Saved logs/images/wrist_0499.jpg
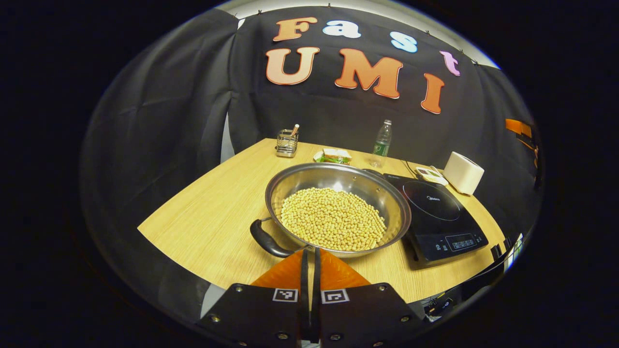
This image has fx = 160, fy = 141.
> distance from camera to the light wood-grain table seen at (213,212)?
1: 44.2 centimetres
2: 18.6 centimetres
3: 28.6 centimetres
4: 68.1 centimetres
3: 28.6 centimetres
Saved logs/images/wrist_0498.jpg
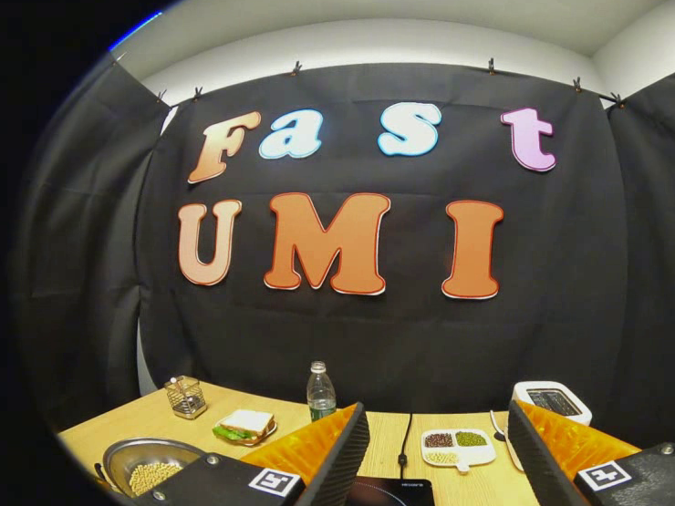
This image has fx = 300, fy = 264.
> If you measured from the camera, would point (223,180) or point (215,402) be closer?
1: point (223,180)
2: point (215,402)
2: point (215,402)
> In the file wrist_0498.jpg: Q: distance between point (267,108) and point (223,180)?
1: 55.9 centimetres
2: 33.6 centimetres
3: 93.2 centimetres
2: 33.6 centimetres
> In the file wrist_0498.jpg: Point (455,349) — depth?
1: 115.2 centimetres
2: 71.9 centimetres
2: 71.9 centimetres
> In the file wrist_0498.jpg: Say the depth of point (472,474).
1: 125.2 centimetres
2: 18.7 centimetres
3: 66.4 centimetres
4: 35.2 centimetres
4: 35.2 centimetres
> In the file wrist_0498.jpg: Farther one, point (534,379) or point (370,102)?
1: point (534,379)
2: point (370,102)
2: point (370,102)
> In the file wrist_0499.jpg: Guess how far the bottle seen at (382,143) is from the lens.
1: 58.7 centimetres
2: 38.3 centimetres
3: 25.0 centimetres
1: 58.7 centimetres
